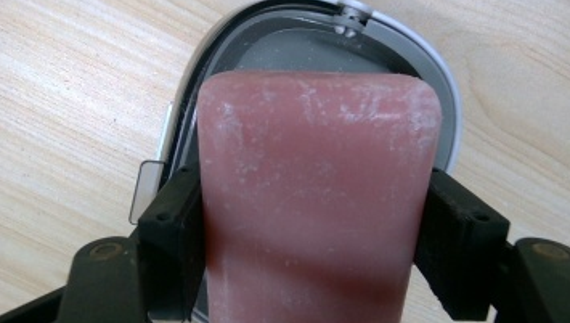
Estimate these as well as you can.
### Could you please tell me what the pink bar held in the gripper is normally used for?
Washing hands or body

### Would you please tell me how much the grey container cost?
Can't tell from the photo

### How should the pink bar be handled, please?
Hold it gently but securely, and keep it level so it doesn't slip out.

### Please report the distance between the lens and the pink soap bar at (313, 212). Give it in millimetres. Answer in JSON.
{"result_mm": 76}

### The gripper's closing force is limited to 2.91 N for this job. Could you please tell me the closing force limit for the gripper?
2.91 N

